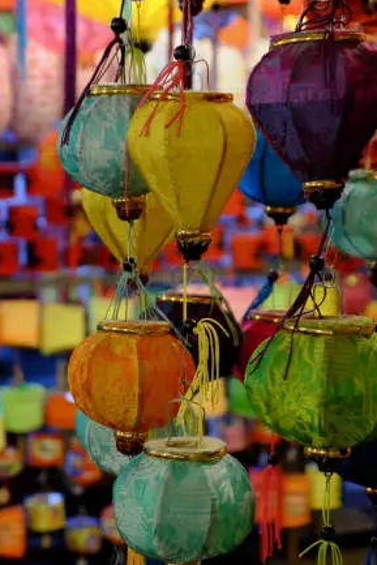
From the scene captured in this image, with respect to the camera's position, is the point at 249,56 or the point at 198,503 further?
the point at 249,56

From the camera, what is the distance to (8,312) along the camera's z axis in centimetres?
260

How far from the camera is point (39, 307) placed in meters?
2.63

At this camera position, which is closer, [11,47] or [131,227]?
[131,227]

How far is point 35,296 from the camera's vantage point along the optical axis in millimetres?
2922

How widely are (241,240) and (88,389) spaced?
2024 mm

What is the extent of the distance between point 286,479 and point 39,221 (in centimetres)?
94

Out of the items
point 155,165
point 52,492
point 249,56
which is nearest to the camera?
point 155,165

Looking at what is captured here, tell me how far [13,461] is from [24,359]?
1.94ft

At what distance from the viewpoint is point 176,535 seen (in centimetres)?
73

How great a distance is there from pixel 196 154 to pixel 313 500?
2224 mm

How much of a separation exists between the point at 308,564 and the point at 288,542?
16 cm

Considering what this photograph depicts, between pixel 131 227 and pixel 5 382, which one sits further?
pixel 5 382

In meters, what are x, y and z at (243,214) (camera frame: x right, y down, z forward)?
(0.15, -0.18, 2.81)

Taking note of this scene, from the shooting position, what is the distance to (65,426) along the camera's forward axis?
270 centimetres

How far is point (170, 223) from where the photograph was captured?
84 centimetres

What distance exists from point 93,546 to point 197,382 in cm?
231

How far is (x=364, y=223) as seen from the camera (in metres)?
0.93

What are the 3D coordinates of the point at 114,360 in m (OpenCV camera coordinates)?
(-0.05, 0.06, 0.77)

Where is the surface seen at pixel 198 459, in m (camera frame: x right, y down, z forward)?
(0.01, 0.12, 0.73)

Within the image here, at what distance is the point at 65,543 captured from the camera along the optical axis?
302 cm

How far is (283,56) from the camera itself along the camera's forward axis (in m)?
0.71

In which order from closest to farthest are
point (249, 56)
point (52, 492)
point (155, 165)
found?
point (155, 165)
point (249, 56)
point (52, 492)
